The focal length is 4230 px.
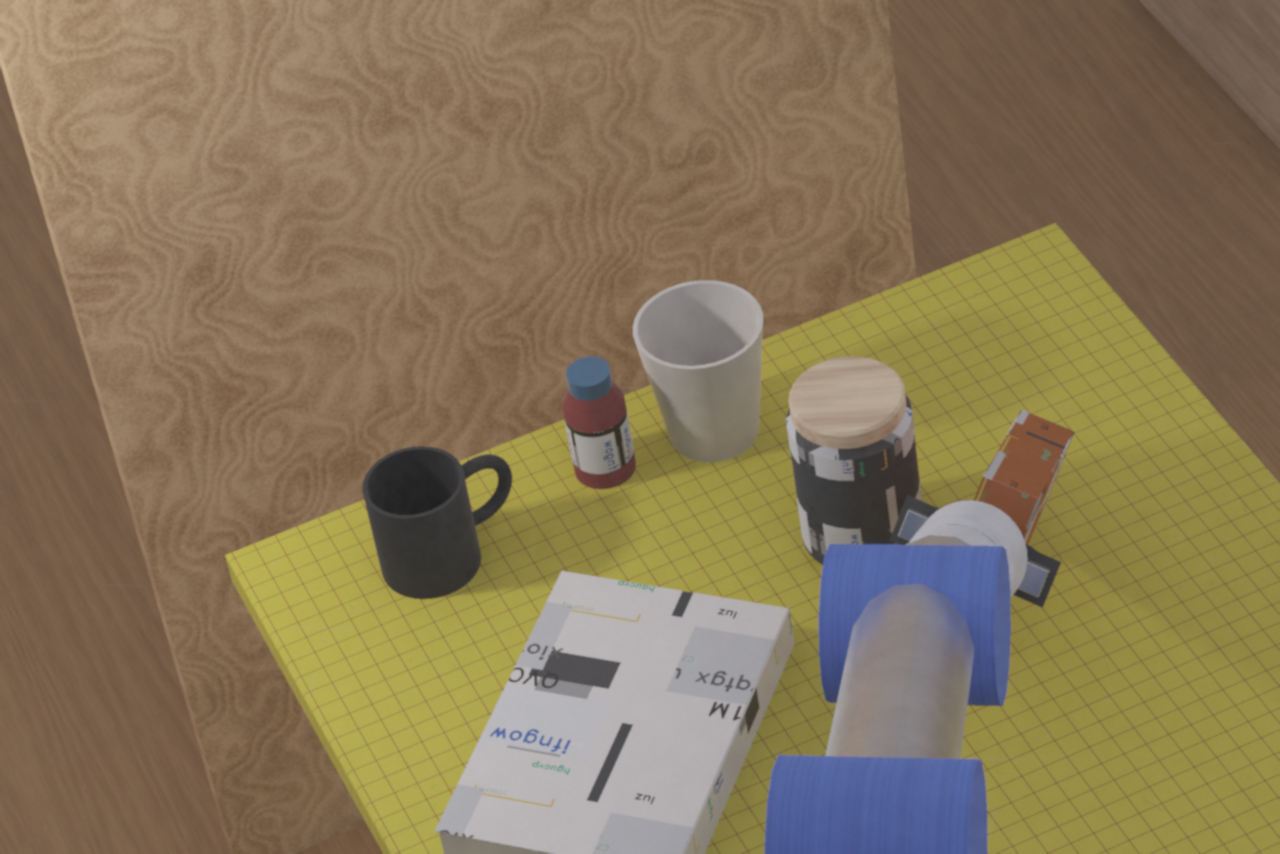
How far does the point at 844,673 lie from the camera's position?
2354mm

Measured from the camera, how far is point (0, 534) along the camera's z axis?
3.88 meters

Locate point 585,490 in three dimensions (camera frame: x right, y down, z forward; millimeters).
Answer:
(-37, 44, 2911)

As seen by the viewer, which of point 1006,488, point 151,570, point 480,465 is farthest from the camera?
point 151,570

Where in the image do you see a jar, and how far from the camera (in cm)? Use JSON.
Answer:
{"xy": [851, 452], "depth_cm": 273.9}

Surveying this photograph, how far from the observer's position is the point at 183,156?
3.06 m

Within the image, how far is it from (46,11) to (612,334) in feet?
1.98

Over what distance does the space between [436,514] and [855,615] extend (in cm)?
45.4

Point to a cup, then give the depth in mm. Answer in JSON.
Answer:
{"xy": [704, 366], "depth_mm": 2838}

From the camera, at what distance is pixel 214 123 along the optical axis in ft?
10.02

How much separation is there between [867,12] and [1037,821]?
83.4 centimetres

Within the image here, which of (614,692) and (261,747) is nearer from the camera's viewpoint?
(614,692)

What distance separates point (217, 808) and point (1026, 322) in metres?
0.90

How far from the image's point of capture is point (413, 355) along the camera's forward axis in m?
3.27

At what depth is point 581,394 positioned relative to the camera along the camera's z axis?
2.86 m

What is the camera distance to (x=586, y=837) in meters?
2.64

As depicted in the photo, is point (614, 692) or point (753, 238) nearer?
point (614, 692)

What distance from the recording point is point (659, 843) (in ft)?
8.61

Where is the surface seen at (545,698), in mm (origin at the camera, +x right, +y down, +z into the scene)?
(-61, 175, 2727)
